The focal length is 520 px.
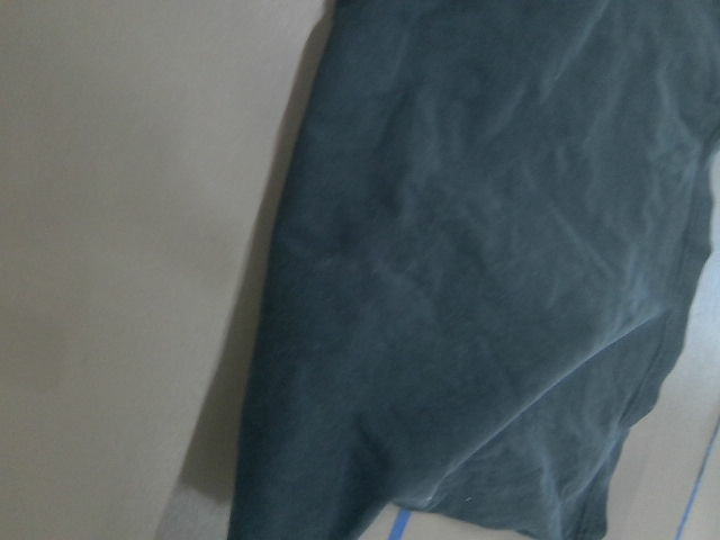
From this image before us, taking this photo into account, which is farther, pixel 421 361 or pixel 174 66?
pixel 421 361

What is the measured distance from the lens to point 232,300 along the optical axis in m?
0.182

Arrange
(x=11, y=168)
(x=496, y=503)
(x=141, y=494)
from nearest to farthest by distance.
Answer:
(x=11, y=168) → (x=141, y=494) → (x=496, y=503)

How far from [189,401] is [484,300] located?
0.133 metres

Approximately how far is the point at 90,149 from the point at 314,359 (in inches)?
4.11

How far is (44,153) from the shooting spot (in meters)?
0.148

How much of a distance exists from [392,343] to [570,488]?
17.9cm

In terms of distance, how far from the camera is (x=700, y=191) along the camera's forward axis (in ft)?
1.122

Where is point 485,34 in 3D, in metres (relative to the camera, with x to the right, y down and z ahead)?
(0.052, -0.099, 0.217)

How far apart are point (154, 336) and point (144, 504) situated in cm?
6.2

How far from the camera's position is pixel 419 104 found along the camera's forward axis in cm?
20.7

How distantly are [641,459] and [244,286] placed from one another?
1.095ft

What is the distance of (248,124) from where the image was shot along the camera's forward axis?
6.84 inches

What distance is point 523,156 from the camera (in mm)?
243

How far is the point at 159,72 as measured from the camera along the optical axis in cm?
15.8

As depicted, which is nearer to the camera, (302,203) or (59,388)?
(59,388)

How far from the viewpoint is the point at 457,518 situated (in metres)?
0.272

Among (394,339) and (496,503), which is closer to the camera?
(394,339)

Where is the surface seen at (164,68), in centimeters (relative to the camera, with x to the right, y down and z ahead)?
(-5.9, -6.2, 15.9)

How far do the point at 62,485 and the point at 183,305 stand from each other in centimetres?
6.9

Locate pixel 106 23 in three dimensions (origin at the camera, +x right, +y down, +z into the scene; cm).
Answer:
(-7.3, -7.2, 14.9)

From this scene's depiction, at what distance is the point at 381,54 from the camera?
0.638 ft

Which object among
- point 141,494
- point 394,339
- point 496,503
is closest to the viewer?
point 141,494
